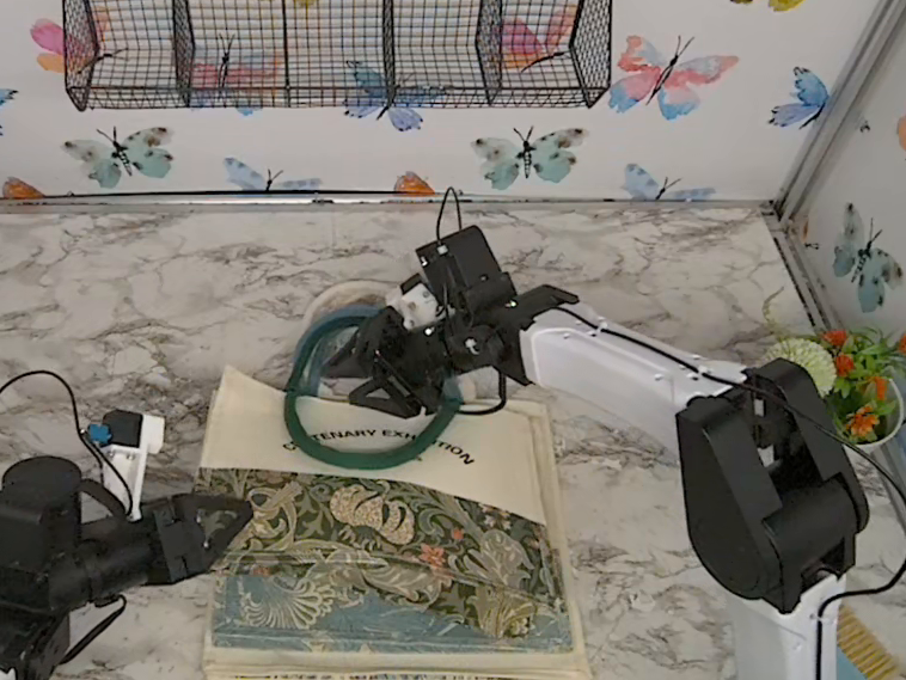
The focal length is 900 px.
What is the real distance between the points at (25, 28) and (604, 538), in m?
0.87
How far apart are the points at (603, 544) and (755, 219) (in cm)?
55.9
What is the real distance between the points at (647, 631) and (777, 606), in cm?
34.4
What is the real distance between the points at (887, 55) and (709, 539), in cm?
77.0
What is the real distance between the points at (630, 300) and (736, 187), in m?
0.27
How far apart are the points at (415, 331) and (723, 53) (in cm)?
56.5
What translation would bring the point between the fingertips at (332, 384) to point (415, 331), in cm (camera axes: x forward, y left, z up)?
-7.7, -7.8, 5.8
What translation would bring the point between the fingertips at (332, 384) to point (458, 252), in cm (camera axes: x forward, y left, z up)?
-14.8, -10.8, 13.0
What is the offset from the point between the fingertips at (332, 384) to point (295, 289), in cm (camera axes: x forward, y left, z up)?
20.9, 4.4, 9.9
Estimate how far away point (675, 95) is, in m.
1.15
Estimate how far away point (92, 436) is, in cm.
74.8
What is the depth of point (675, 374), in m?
0.60
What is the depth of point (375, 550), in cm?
76.9
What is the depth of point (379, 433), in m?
0.92
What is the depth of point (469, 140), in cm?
121.3
